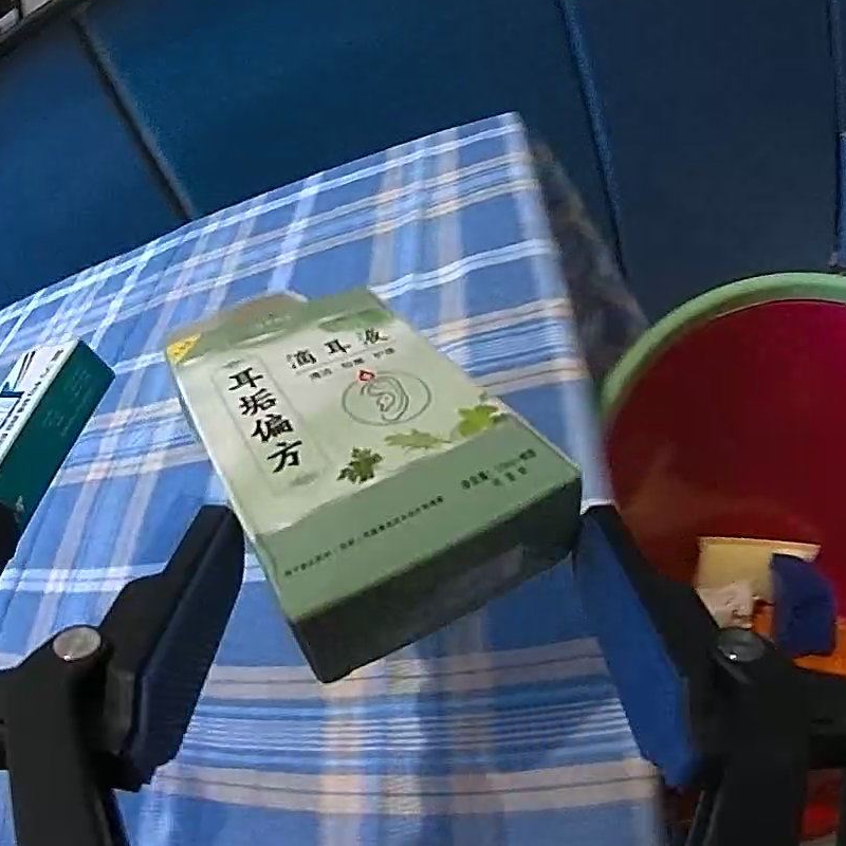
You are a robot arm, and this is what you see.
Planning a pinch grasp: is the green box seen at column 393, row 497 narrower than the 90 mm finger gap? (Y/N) Y
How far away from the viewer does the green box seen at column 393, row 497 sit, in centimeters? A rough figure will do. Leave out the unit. 11
